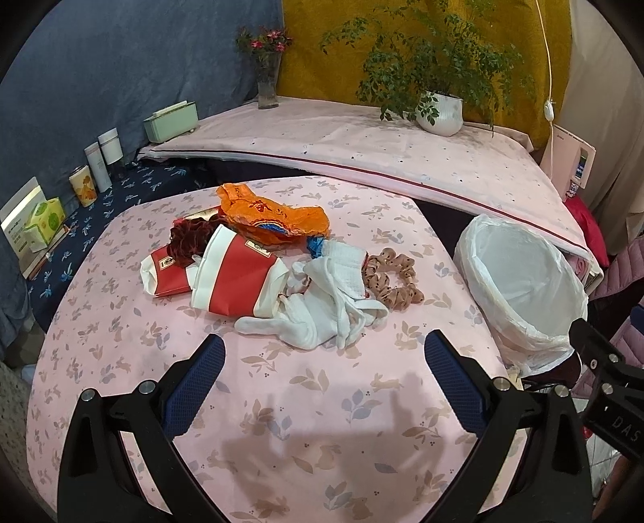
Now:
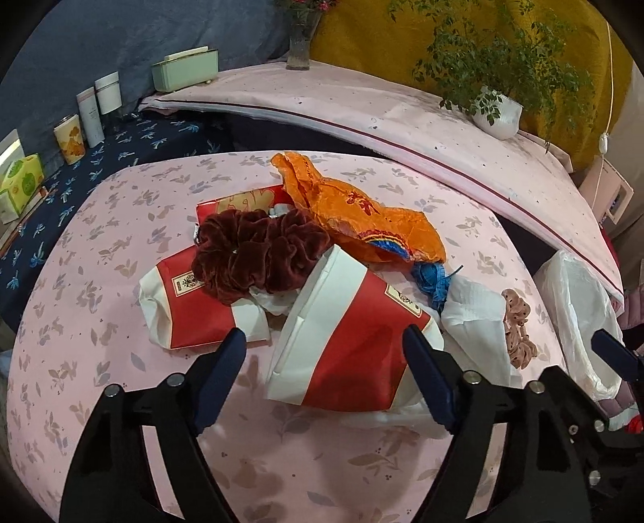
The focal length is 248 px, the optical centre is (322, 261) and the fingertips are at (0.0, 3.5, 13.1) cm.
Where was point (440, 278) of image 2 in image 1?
[318, 245]
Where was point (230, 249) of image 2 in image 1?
[183, 237]
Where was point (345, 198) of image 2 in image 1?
[249, 204]
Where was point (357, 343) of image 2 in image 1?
[233, 273]
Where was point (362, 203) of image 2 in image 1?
[259, 206]
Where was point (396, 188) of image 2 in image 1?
[315, 195]
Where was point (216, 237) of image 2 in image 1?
[178, 233]
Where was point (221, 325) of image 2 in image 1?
[182, 280]
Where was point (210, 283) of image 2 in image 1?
[174, 256]
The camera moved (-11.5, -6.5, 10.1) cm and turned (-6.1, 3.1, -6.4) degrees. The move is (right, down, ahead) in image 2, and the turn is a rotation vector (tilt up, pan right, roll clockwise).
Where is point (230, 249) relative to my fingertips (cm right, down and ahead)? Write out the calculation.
Same point in image 1: (183, 237)
Lens distortion: too large to triangulate
Depth: about 14.5 cm
Right of the camera: about -5.7 cm
Down from the camera: about -0.7 cm
From the fingertips = (right, down, depth) - fingertips = (-5.7, -0.7, 14.5) - (0.0, 3.5, 13.1) = (-5.7, -4.2, 1.4) cm
Between the fingers? no
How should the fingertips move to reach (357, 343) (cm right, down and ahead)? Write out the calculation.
Same point in image 1: (233, 273)
Lens distortion: small
Without the rotation = (233, 273) rotated by (6.1, -3.1, 6.4) degrees = (218, 236)
Shift in x = 218 - 357 = -139 px
Pixels from centre = 218 - 322 = -104 px
Depth = (focal length * move right - pixels from centre * move ahead) / shift = (248 * (-11.5) - (-104) * 10.1) / (-139) = (-2852 - (-1050.4)) / (-139) = -1801.6 / (-139) = 13.0 cm
Right of the camera: about 1.9 cm
Down from the camera: about 4.5 cm
From the fingertips = (right, down, depth) - fingertips = (1.9, 4.5, 13.0) - (0.0, 3.5, 13.1) = (1.9, 1.0, -0.1) cm
Between the fingers? yes
